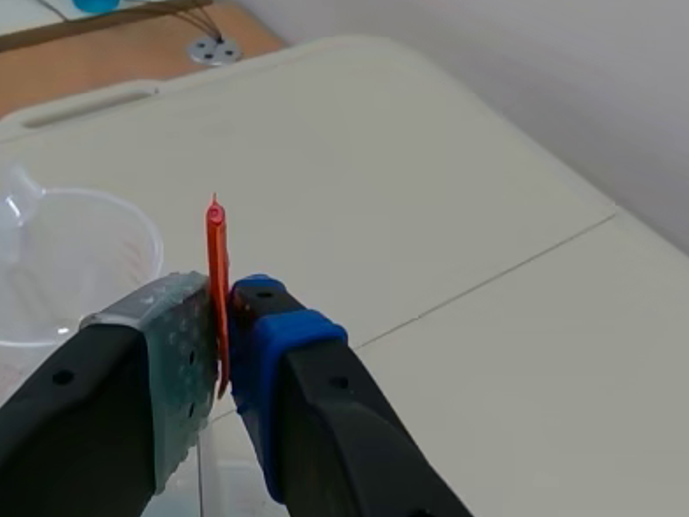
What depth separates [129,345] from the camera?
3.75 inches

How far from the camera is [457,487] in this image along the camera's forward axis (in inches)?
13.32

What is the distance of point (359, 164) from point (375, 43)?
163mm

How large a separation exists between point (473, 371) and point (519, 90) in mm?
420

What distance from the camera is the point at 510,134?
0.544 metres

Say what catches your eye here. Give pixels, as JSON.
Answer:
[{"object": "clear beaker", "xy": [41, 269]}, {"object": "orange handle", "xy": [220, 282]}]

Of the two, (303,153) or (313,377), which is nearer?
(313,377)

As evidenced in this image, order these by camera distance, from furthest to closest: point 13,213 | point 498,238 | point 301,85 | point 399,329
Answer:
1. point 301,85
2. point 498,238
3. point 399,329
4. point 13,213

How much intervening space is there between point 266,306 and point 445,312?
1.021ft

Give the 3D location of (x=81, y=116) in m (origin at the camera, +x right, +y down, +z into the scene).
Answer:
(-0.185, -0.100, 0.474)

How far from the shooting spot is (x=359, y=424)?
8.0 centimetres

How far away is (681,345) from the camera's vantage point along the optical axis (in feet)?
1.387

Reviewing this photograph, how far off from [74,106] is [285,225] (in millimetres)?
193

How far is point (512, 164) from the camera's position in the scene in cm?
51.9

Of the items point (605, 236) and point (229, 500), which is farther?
point (605, 236)

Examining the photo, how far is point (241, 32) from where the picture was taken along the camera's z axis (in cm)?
101.0

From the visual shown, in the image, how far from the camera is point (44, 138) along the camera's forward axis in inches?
17.93

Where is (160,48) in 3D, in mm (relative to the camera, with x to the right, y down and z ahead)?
(-256, -293, 950)
